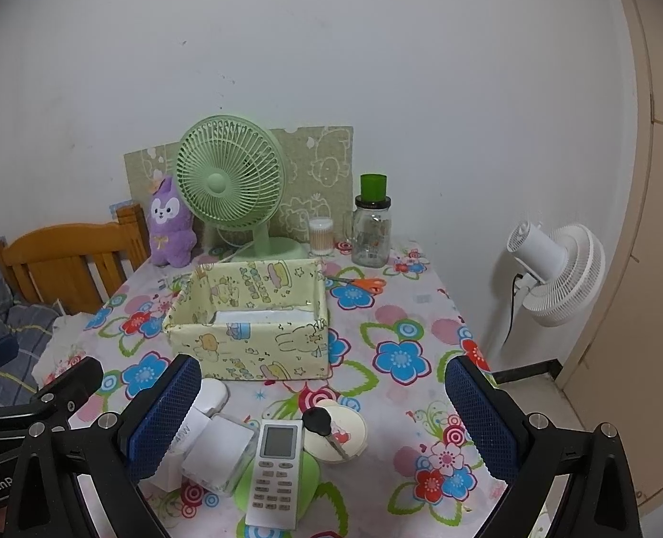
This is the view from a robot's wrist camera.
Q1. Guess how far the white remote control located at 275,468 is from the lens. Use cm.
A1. 22.4 centimetres, roughly.

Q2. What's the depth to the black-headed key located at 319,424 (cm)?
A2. Maybe 28.4 centimetres.

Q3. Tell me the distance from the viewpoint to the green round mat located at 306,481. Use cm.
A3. It's roughly 23.1 centimetres from the lens.

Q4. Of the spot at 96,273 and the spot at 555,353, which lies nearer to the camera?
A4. That's the spot at 96,273.

